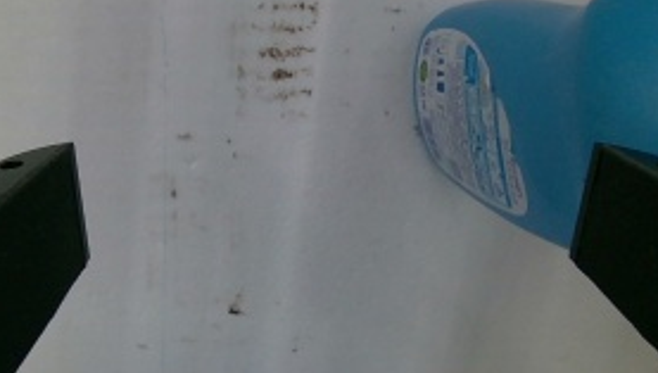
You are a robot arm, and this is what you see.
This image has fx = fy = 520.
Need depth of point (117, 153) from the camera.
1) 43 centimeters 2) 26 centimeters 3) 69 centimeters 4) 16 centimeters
2
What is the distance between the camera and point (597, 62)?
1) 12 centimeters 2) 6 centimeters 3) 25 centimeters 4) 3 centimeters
1
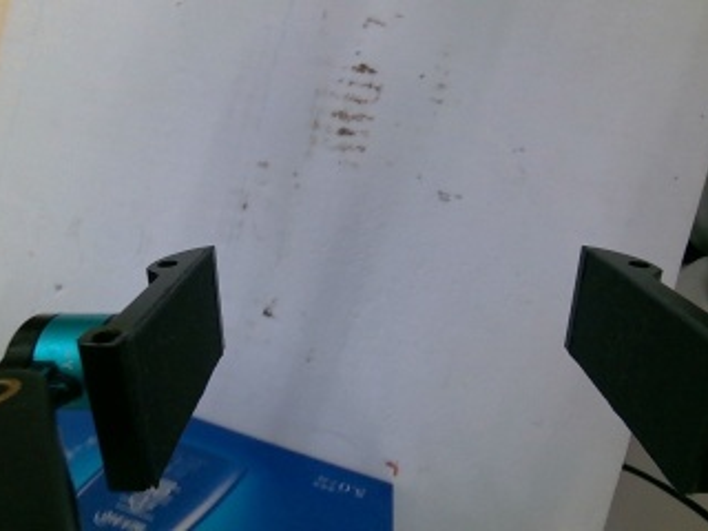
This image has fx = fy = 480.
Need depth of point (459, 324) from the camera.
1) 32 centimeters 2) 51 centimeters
1
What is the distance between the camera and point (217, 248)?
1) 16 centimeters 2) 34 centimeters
2
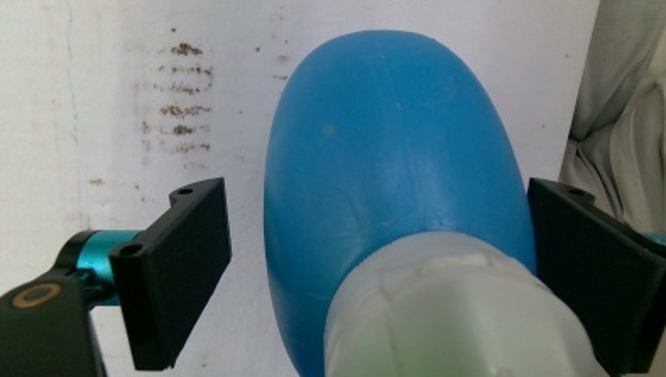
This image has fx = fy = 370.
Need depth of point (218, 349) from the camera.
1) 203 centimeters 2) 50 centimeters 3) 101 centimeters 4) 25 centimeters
4
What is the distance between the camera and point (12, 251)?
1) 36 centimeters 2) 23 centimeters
2
